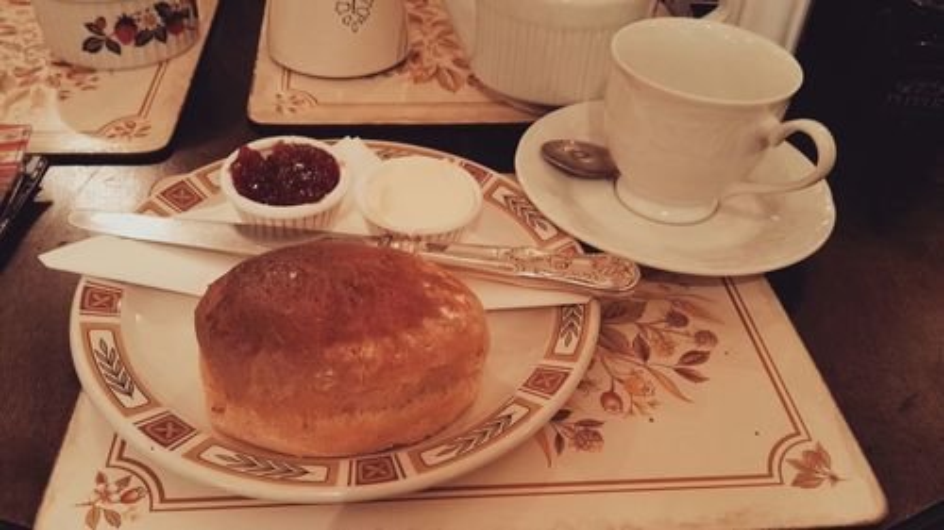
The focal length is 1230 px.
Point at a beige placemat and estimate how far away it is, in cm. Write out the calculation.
Position in the image: (610, 446)
Endpoints: (44, 506), (829, 408)
Size in the image = √((829 − 44)² + (506 − 408)²) = 791 px
Real size ≈ 27.8 cm
Distance from the camera = focal length × real size ÷ size in the image = 1230 × 27.8 ÷ 791 = 43.2 cm
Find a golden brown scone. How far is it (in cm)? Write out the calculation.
Position in the image: (338, 347)
Endpoints: (202, 355), (486, 344)
Size in the image = √((486 − 202)² + (355 − 344)²) = 284 px
Real size ≈ 9.4 cm
Distance from the camera = focal length × real size ÷ size in the image = 1230 × 9.4 ÷ 284 = 40.7 cm
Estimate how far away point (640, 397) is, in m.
0.453
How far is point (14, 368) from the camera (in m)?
0.444
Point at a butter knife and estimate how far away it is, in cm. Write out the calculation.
Position in the image: (448, 255)
Endpoints: (74, 215), (635, 278)
Size in the image = √((635 − 74)² + (278 − 215)²) = 565 px
Real size ≈ 21.9 cm
Distance from the camera = focal length × real size ÷ size in the image = 1230 × 21.9 ÷ 565 = 47.7 cm
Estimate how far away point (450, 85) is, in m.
0.624
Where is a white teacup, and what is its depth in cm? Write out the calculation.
Position in the image: (699, 115)
Endpoints: (605, 115), (827, 131)
Size in the image = √((827 − 605)² + (131 − 115)²) = 223 px
Real size ≈ 9.2 cm
Distance from the camera = focal length × real size ÷ size in the image = 1230 × 9.2 ÷ 223 = 50.7 cm
